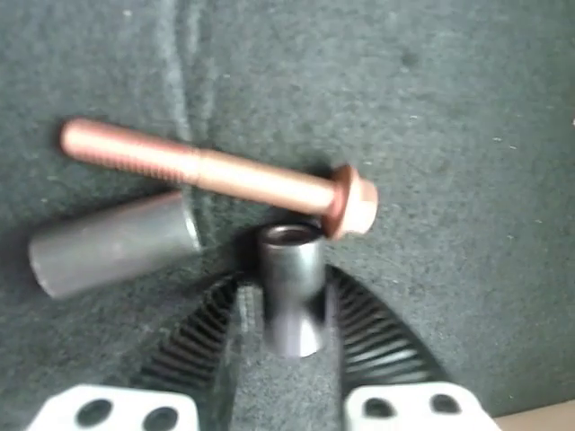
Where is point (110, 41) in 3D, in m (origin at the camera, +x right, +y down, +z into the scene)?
(-0.040, -0.040, 0.096)

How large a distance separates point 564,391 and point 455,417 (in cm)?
16.2

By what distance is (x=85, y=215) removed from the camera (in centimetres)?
10.6

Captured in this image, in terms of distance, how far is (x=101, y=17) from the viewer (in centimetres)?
9.4

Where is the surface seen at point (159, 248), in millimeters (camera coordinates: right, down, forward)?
(-32, 10, 105)

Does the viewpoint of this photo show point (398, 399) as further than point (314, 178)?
No

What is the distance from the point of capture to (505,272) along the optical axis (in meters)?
0.16

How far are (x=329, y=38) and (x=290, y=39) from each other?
0.01 metres

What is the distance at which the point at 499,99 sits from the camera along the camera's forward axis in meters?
0.13

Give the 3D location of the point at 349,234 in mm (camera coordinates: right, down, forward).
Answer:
(21, 8, 132)

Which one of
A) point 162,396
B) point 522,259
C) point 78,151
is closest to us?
point 162,396

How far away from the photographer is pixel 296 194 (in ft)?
0.38

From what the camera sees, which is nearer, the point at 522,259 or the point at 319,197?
the point at 319,197

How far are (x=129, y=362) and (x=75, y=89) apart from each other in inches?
2.51

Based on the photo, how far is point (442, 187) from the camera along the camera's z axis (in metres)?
0.14

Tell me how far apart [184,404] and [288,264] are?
0.146 ft

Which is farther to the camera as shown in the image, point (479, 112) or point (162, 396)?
point (479, 112)

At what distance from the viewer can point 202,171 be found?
108mm

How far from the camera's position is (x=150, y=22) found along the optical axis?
0.321 ft

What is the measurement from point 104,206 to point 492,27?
0.413 ft

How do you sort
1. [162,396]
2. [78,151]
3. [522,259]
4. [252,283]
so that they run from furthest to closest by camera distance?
[522,259], [252,283], [78,151], [162,396]

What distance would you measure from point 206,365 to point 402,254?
79 millimetres

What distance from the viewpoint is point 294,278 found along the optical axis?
11.1 cm
